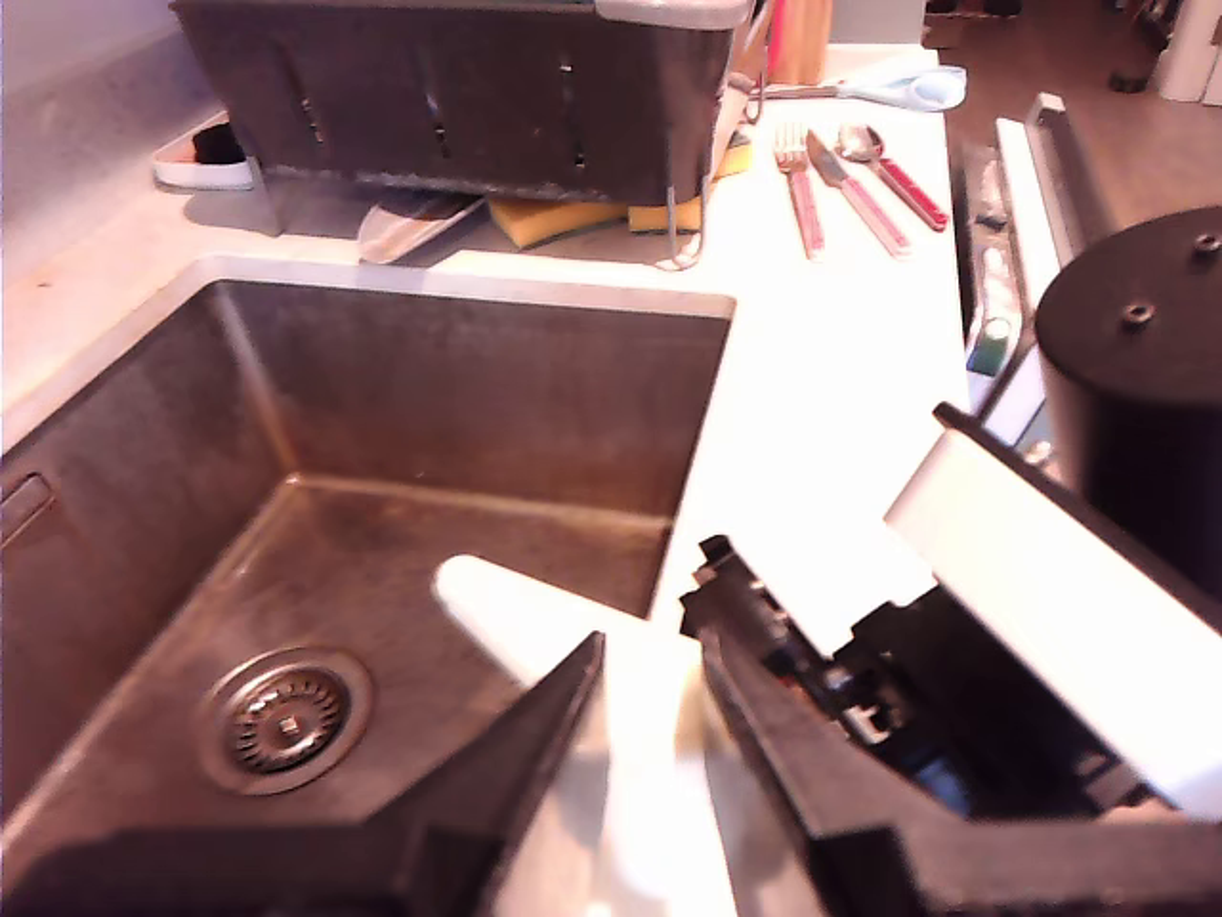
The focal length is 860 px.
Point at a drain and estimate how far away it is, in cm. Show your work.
Position in the image: (287, 715)
Edges: (201, 721), (365, 721)
Span in the image = 365 − 201 = 164 px
True span ≈ 11.1 cm
Distance = focal length × true span ÷ span in the image = 860 × 11.1 ÷ 164 = 58.2 cm
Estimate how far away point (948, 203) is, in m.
0.641
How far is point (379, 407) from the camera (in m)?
0.693
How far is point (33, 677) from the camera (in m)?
0.533
